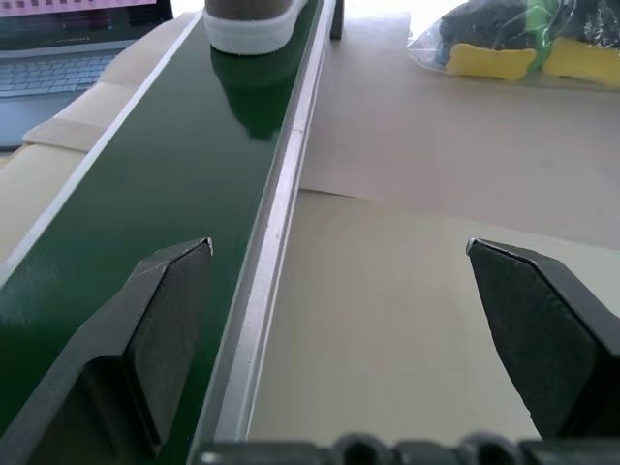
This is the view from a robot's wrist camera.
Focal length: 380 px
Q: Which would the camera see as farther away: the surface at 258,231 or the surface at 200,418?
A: the surface at 258,231
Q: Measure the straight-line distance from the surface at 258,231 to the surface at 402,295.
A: 9.3 centimeters
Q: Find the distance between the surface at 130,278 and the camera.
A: 7.2 centimeters
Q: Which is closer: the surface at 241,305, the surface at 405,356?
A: the surface at 241,305
